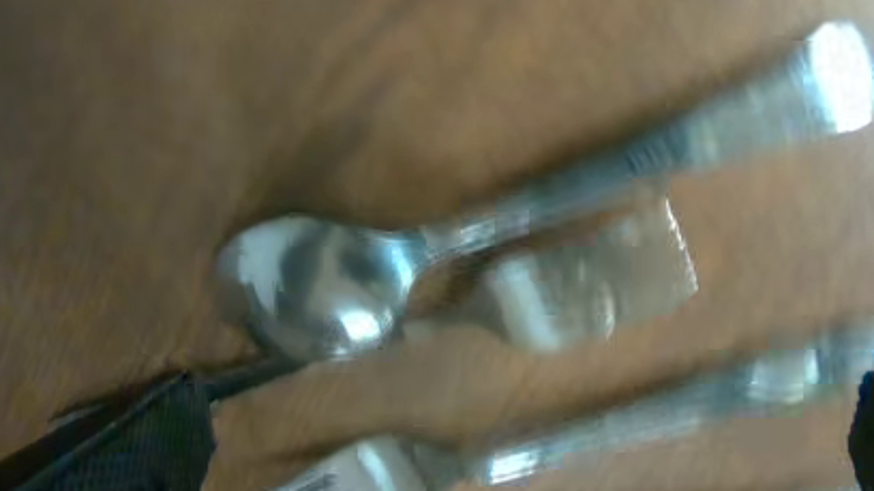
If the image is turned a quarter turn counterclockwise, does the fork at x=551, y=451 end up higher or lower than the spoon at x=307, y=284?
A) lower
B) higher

B) higher

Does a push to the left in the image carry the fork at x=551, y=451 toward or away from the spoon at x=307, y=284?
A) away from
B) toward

B) toward

